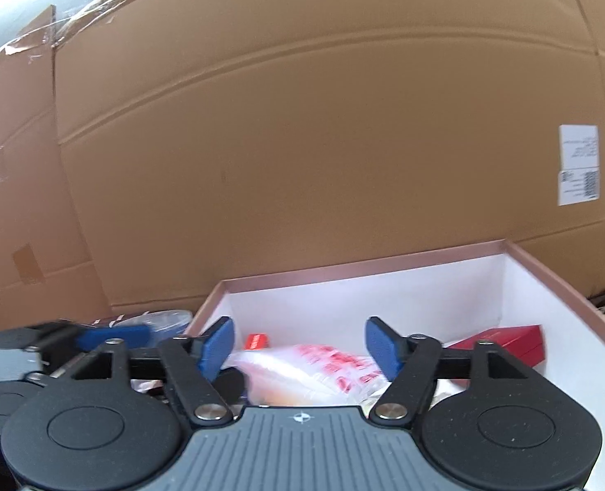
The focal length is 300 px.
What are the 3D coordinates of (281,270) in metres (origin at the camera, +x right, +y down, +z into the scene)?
(-0.021, 0.025, 0.303)

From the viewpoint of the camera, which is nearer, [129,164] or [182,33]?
[182,33]

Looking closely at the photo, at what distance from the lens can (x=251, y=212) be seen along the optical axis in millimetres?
285

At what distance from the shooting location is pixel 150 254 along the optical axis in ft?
1.019

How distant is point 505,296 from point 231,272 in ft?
0.968

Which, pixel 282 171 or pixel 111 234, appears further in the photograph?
pixel 111 234

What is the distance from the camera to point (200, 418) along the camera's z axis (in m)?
0.050

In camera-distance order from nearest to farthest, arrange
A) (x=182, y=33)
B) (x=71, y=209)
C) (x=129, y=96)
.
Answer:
(x=182, y=33), (x=129, y=96), (x=71, y=209)

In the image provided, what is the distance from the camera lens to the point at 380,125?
24.8 cm

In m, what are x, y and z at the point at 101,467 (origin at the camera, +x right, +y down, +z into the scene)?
(-0.032, 0.035, 0.031)

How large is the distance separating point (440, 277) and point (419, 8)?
26.5cm

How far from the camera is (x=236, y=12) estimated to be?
0.221 metres

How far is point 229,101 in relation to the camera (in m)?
0.250

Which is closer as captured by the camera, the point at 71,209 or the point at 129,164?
the point at 129,164

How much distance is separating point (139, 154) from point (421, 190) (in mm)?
279

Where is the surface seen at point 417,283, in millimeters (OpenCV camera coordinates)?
(114, 37, 289)

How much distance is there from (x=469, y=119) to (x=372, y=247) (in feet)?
0.511

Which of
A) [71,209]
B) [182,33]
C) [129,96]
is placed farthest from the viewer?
[71,209]

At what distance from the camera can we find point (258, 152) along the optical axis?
26.5cm

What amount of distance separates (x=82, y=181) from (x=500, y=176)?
45.5 cm

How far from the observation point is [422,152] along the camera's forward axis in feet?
0.830

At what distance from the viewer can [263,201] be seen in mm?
281

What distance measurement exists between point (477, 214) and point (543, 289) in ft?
0.332
